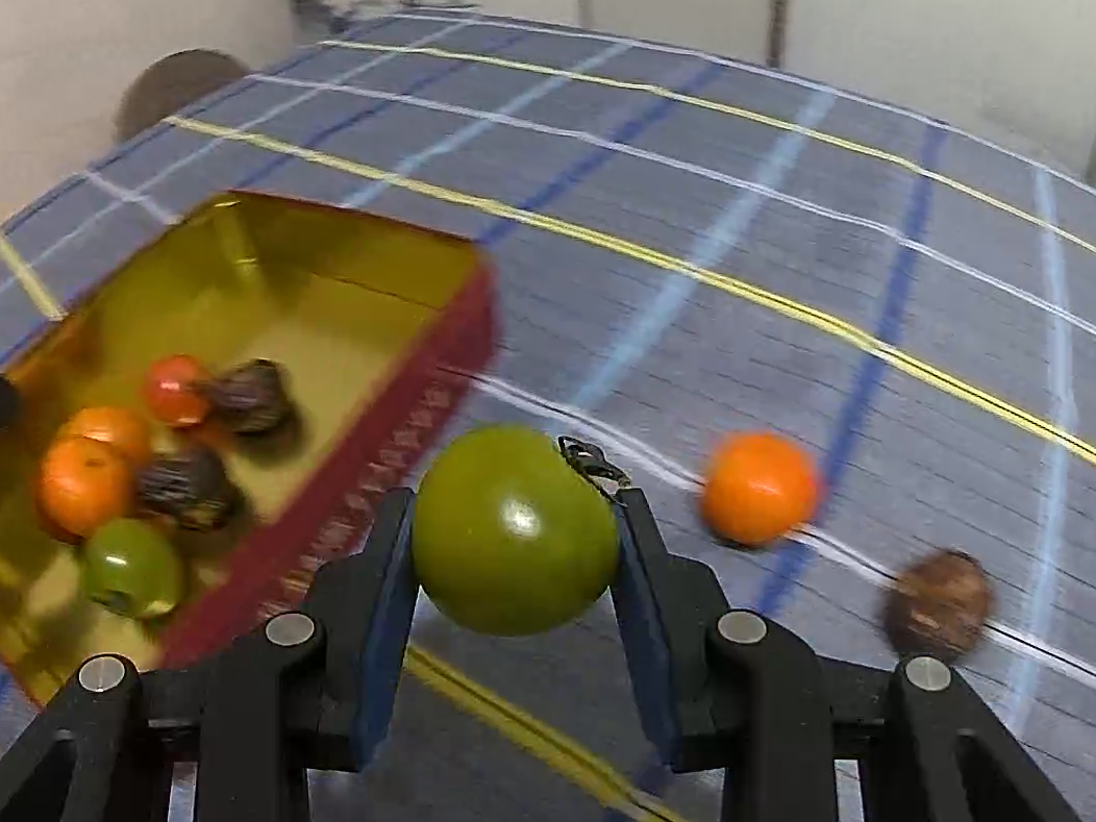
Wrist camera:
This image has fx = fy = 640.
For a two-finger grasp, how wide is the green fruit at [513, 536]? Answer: About 3.4 cm
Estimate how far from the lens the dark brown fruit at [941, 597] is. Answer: About 15.3 cm
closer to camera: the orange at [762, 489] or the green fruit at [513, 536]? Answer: The green fruit
